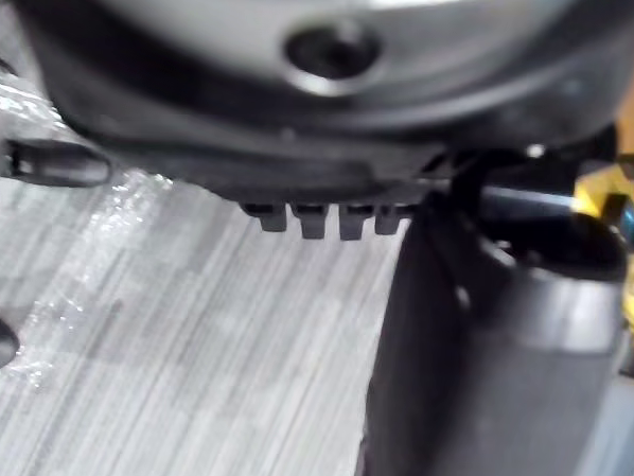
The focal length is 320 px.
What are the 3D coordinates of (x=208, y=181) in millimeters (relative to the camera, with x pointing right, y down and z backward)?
(-23, -12, -70)

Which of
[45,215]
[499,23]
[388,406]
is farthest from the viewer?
[45,215]

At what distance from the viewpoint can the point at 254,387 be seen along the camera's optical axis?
70.6 centimetres

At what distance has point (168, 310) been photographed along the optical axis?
2.027ft

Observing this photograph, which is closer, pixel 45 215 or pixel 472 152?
pixel 472 152

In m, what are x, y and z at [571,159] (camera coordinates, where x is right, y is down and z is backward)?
(0.040, -0.012, -0.047)

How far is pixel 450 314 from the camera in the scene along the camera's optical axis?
0.049m

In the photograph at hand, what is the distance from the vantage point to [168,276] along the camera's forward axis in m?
0.611

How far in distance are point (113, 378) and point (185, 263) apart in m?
0.239

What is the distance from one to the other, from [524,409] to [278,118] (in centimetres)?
5.7

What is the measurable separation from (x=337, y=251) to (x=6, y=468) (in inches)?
27.96

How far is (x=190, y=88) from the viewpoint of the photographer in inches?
1.83

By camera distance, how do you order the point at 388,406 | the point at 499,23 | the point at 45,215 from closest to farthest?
the point at 499,23, the point at 388,406, the point at 45,215

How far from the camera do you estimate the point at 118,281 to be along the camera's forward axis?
578 millimetres

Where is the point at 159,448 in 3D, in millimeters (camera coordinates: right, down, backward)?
(-312, 420, -637)

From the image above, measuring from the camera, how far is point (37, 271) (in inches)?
20.79

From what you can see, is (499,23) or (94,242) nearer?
(499,23)

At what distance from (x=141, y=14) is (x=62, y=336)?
679 mm

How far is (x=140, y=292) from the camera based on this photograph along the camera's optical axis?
0.594m

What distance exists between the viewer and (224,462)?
2.288 feet

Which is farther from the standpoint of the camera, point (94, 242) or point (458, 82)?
point (94, 242)

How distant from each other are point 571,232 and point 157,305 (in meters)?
0.668

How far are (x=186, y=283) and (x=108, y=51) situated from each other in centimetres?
63.1
